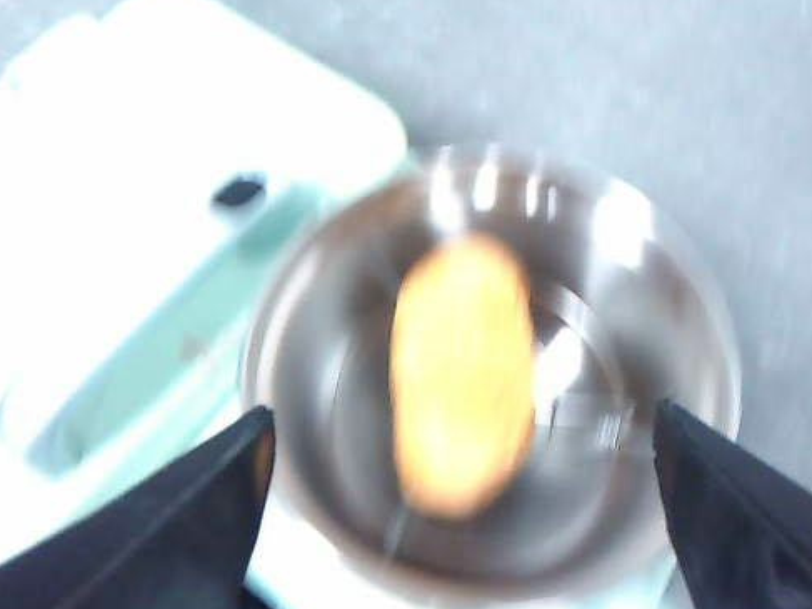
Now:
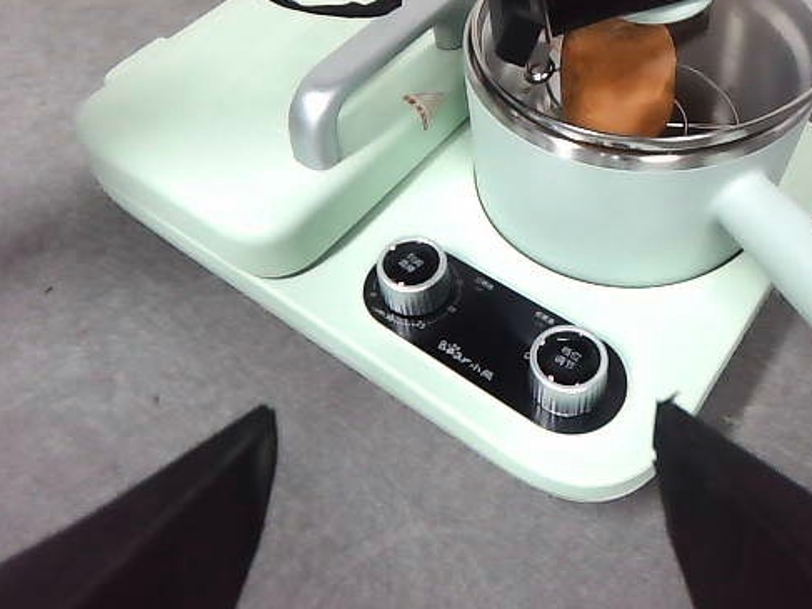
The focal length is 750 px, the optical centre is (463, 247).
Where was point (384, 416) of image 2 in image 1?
out of view
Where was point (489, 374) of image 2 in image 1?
out of view
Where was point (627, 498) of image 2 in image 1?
out of view
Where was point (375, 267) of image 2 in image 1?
hidden
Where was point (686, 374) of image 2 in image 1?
out of view
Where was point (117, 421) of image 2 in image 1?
out of view
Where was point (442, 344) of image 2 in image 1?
out of view
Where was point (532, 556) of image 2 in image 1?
out of view
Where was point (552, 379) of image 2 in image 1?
out of view
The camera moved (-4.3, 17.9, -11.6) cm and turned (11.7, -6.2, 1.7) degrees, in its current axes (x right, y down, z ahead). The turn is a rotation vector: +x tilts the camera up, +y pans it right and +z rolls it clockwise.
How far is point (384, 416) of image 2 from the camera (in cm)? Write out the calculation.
Match in image 1: out of view, so can't triangulate
Estimated depth ≈ 38.2 cm
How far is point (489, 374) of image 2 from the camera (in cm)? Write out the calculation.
Match in image 1: out of view, so can't triangulate
Estimated depth ≈ 32.9 cm
